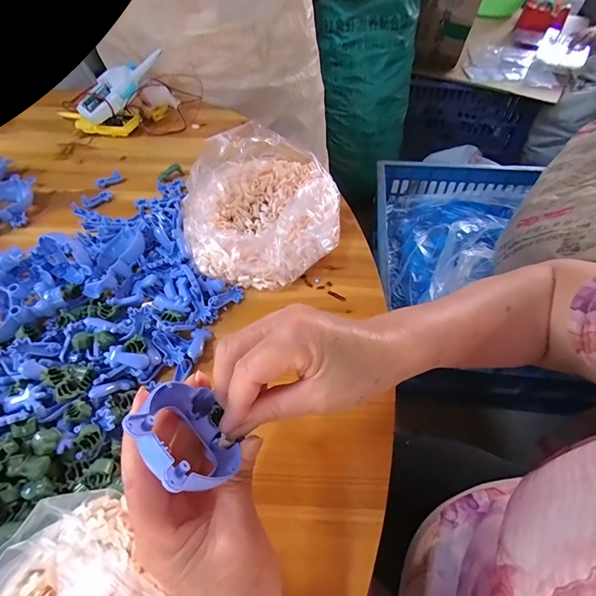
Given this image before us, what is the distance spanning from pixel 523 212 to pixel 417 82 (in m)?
1.064

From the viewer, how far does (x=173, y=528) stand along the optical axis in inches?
6.90

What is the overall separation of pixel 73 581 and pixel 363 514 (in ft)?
0.647

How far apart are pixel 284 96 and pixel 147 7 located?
27.7cm

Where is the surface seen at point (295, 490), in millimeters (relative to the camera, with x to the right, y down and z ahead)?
(-2, 153, 279)

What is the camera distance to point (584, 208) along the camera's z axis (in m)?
0.700

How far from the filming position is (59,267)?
0.410m

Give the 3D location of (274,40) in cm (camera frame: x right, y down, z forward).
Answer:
(-4.6, -50.3, 68.6)

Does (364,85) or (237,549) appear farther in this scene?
(364,85)

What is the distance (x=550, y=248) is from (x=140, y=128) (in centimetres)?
81.7

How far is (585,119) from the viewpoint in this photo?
141.8 cm

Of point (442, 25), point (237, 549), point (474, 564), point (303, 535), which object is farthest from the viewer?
point (442, 25)

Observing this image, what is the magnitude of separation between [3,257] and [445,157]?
1.650m

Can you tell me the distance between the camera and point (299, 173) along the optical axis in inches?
19.20

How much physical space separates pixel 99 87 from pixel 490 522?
811 mm

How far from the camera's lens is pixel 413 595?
33.1cm

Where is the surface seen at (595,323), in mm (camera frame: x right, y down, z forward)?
(212, 18, 250)

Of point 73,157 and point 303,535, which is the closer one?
point 303,535

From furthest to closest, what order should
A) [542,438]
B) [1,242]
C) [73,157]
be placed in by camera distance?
[542,438] → [73,157] → [1,242]

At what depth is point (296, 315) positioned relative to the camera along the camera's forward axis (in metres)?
0.191

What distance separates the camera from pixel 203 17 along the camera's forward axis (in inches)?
24.45

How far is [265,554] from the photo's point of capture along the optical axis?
186 mm
